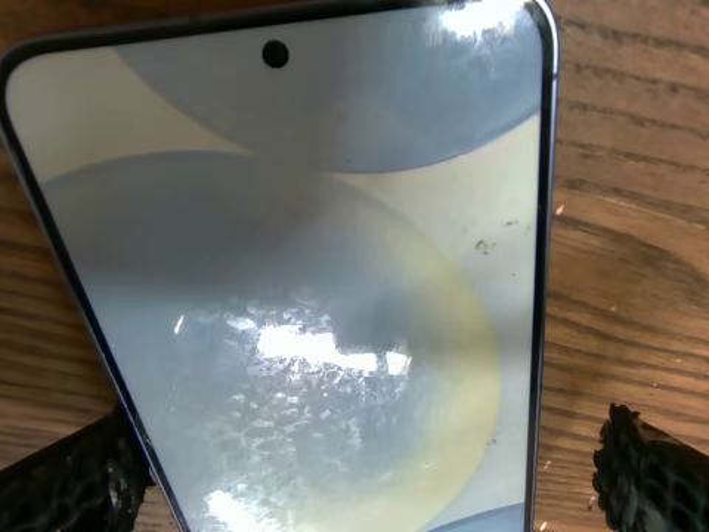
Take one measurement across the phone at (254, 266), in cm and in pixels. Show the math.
Real size ≈ 7.7 cm
Edge pixels: (61, 266), (545, 266)
Size in the image = 545 - 61 = 484 px
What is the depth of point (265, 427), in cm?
9.1
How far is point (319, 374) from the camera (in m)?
0.086
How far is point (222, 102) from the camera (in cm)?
6.5
